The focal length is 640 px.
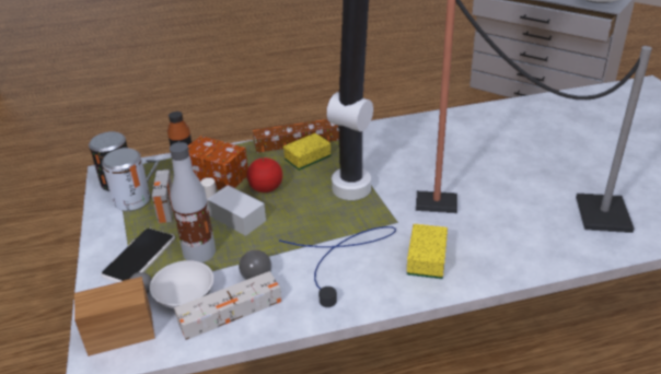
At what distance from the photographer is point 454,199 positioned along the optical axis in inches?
50.23

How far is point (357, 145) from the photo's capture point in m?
1.250

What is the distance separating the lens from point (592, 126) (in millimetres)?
1512

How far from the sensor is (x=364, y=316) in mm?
1054

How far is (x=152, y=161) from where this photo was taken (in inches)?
56.90

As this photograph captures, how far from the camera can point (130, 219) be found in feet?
4.205

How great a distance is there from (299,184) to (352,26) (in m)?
0.380

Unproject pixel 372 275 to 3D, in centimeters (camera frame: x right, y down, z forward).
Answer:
(7.4, 15.5, 113.2)

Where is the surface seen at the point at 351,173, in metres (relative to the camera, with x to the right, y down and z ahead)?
(0.043, -0.027, 1.284)

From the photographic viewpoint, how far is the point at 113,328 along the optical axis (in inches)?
39.01

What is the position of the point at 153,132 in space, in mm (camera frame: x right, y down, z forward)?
(-779, -239, 2813)

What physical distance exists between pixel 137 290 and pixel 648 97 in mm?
1318

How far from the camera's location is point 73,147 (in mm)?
2739

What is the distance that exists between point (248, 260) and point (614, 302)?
1.299 metres

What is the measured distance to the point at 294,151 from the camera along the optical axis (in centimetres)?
139.7

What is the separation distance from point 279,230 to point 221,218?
11.8 cm

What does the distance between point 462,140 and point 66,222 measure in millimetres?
1530

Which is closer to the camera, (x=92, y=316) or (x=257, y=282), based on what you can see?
(x=92, y=316)

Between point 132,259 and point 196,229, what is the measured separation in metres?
0.146
